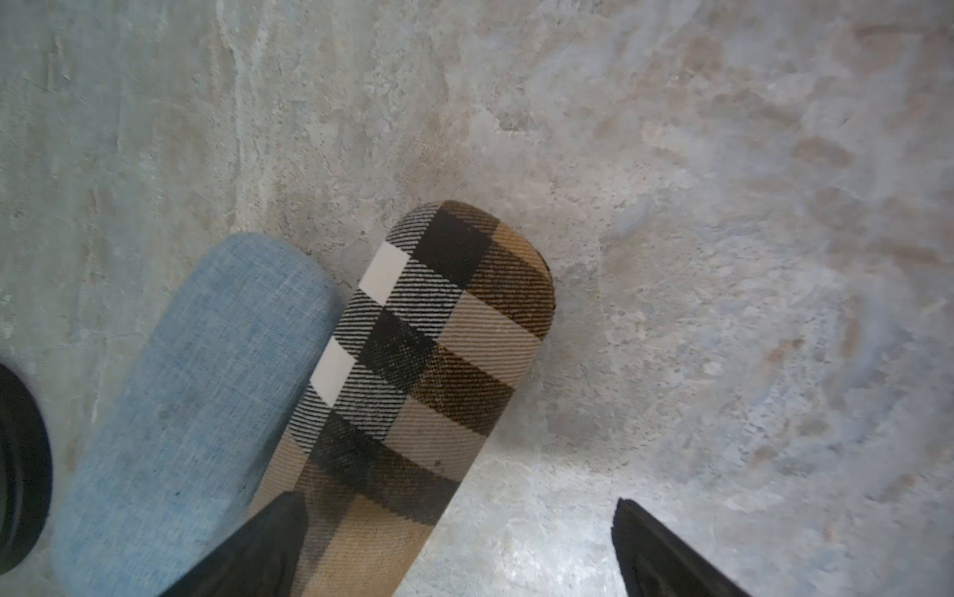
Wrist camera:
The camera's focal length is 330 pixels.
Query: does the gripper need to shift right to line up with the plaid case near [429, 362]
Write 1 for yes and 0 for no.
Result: 0
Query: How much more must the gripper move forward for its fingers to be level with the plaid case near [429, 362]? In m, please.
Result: 0.02 m
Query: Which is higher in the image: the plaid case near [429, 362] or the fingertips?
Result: the plaid case near [429, 362]
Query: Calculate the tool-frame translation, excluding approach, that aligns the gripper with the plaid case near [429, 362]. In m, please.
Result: 0.01 m left and 0.03 m up
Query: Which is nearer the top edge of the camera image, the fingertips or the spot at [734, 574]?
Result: the fingertips
